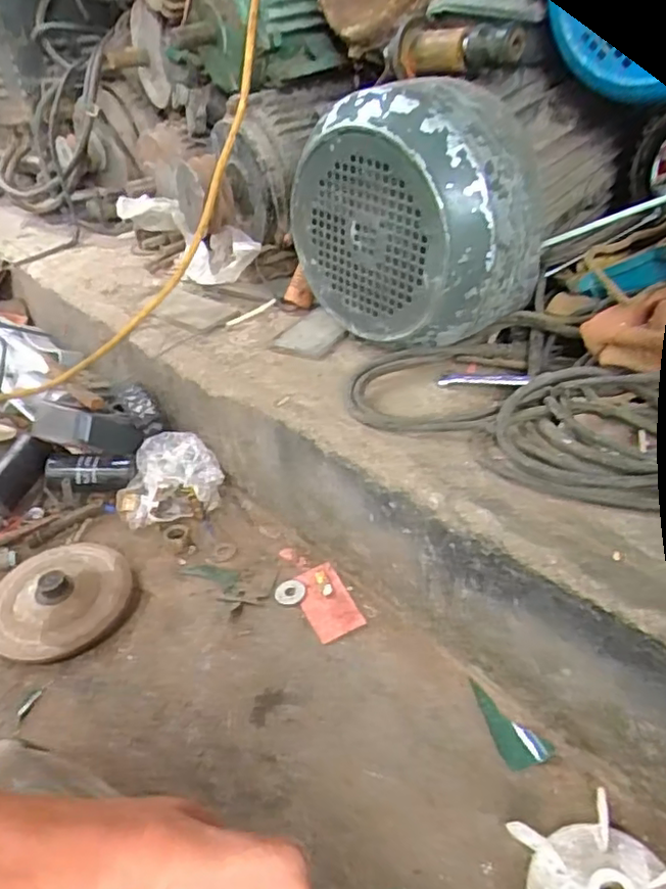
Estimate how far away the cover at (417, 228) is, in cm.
61.5
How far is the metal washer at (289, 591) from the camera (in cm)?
64.6
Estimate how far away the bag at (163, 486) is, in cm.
74.9
